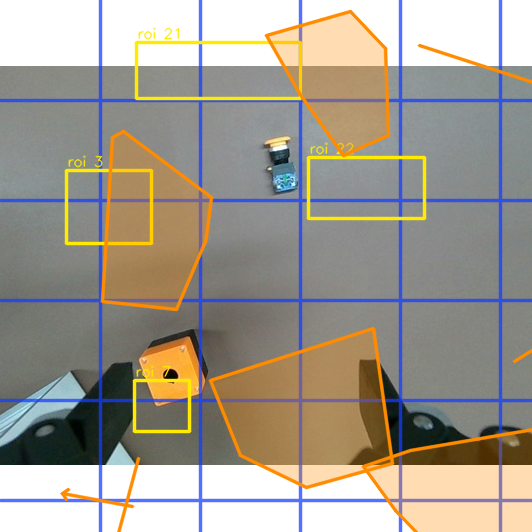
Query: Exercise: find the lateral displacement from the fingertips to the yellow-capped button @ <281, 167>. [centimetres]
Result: Right: 2.9 centimetres
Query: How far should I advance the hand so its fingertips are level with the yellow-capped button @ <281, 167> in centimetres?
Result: 40.1 centimetres
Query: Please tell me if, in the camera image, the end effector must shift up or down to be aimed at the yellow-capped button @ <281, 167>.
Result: Up
